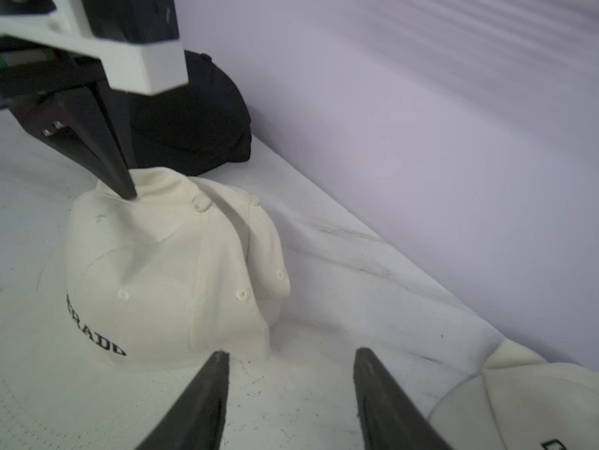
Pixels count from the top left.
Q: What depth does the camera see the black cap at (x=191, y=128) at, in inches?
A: 13.2 inches
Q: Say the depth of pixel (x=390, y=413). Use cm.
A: 6.7 centimetres
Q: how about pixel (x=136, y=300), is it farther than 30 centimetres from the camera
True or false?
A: false
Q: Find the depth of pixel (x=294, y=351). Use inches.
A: 10.2 inches
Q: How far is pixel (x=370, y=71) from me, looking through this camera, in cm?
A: 34.5 centimetres
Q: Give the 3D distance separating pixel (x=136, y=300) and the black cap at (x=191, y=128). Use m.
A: 0.253 metres
